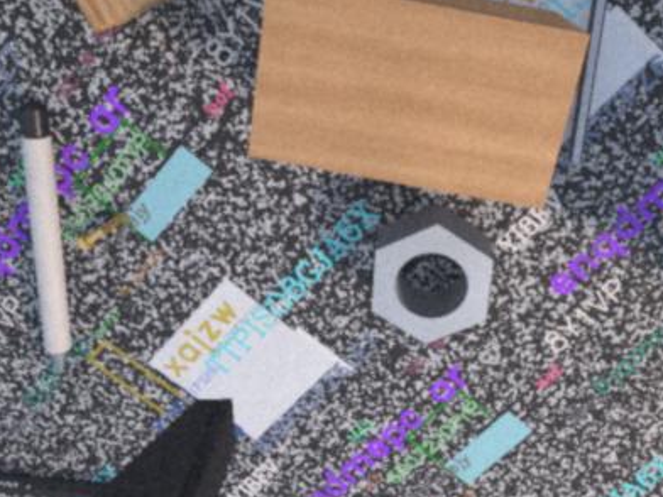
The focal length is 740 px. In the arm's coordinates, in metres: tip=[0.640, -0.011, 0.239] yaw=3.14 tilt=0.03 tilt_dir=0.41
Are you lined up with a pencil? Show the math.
Pencil: pixel (21, 484)
Where the gripper would land: (444, 163)
Gap right in the image: about -0.167 m
Gap up in the image: about -0.137 m
Image right, in the arm's axes = (cos(yaw), sin(yaw)) = (cos(3.14), sin(3.14)) = (-1.000, 0.002)
Image up, in the arm's axes = (-sin(yaw), cos(yaw)) = (-0.002, -1.000)
Move = gap right * image right + gap up * image up = -0.167 * (-1.000, 0.002) + (-0.137) * (-0.002, -1.000) = (0.167, 0.137) m
Target = tip + move = (0.640, -0.011) + (0.167, 0.137) = (0.807, 0.126) m
Length of the move = sqrt(0.167^2 + 0.137^2) = 0.216 m
Lined up (within 0.02 m)? 0.216 >= 0.02, so no
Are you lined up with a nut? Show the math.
Nut: pixel (438, 305)
Where the gripper would land: (444, 163)
Gap right in the image: about -0.001 m
Gap up in the image: about -0.048 m
Image right, in the arm's axes = (cos(yaw), sin(yaw)) = (cos(3.14), sin(3.14)) = (-1.000, 0.002)
Image up, in the arm's axes = (-sin(yaw), cos(yaw)) = (-0.002, -1.000)
Move = gap right * image right + gap up * image up = -0.001 * (-1.000, 0.002) + (-0.048) * (-0.002, -1.000) = (0.001, 0.048) m
Target = tip + move = (0.640, -0.011) + (0.001, 0.048) = (0.641, 0.037) m
Length of the move = sqrt(0.001^2 + 0.048^2) = 0.048 m
Lined up (within 0.02 m)? 0.048 >= 0.02, so no
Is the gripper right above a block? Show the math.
Block: pixel (413, 83)
Where the gripper would land: (444, 163)
Gap right in the image: about -0.010 m
Gap up in the image: about 0.037 m
Image right, in the arm's axes = (cos(yaw), sin(yaw)) = (cos(3.14), sin(3.14)) = (-1.000, 0.002)
Image up, in the arm's axes = (-sin(yaw), cos(yaw)) = (-0.002, -1.000)
Move = gap right * image right + gap up * image up = -0.010 * (-1.000, 0.002) + 0.037 * (-0.002, -1.000) = (0.010, -0.037) m
Target = tip + move = (0.640, -0.011) + (0.010, -0.037) = (0.650, -0.048) m
Length of the move = sqrt(0.010^2 + (-0.037)^2) = 0.038 m
Lined up (within 0.02 m)? 0.038 >= 0.02, so no
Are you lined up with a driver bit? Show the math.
Driver bit: pixel (596, 22)
Where the gripper would land: (444, 163)
Gap right in the image: about 0.045 m
Gap up in the image: about 0.047 m
Image right, in the arm's axes = (cos(yaw), sin(yaw)) = (cos(3.14), sin(3.14)) = (-1.000, 0.002)
Image up, in the arm's axes = (-sin(yaw), cos(yaw)) = (-0.002, -1.000)
Move = gap right * image right + gap up * image up = 0.045 * (-1.000, 0.002) + 0.047 * (-0.002, -1.000) = (-0.045, -0.047) m
Target = tip + move = (0.640, -0.011) + (-0.045, -0.047) = (0.595, -0.058) m
Length of the move = sqrt((-0.045)^2 + (-0.047)^2) = 0.065 m
Lined up (within 0.02 m)? 0.065 >= 0.02, so no
